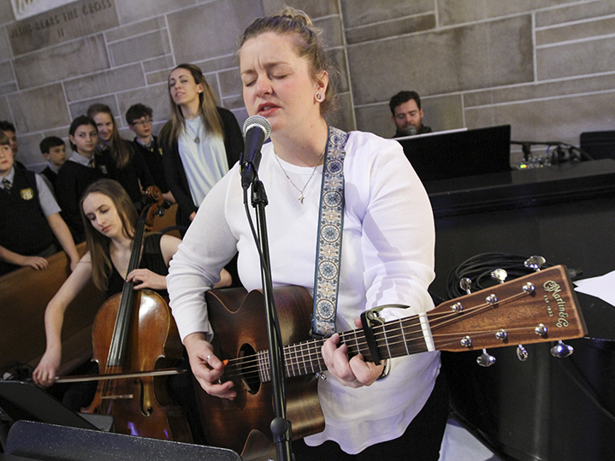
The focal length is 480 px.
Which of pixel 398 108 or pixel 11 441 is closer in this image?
pixel 11 441

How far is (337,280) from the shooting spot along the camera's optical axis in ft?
3.59

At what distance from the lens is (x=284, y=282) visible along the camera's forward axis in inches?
46.8

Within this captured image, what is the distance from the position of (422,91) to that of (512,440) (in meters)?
2.63

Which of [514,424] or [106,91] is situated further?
[106,91]

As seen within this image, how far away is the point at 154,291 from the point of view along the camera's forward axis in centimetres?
197

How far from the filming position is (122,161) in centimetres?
357

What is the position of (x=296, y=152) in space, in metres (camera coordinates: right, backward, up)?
(-0.03, -1.17, 0.19)

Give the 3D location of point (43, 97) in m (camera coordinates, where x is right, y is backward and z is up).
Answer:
(-2.30, -4.08, 1.16)

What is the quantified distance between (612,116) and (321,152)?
2708 mm

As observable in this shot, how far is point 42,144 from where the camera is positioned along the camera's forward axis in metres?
3.96

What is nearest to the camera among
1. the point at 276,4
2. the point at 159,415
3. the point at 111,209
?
the point at 159,415

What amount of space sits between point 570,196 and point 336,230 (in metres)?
1.33

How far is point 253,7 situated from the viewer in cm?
331

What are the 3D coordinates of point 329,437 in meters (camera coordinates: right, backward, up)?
(0.05, -1.17, -0.51)

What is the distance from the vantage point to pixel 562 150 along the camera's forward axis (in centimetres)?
236

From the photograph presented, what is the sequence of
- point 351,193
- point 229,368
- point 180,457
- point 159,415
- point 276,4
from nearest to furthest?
point 180,457 → point 351,193 → point 229,368 → point 159,415 → point 276,4

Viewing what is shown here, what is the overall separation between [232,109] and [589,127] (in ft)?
8.05

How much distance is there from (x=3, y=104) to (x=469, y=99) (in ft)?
13.0

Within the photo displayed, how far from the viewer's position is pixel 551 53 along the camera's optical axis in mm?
3045

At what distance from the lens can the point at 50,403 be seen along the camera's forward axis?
47.0 inches

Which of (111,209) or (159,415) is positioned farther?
(111,209)

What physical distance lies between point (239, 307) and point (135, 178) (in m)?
2.63
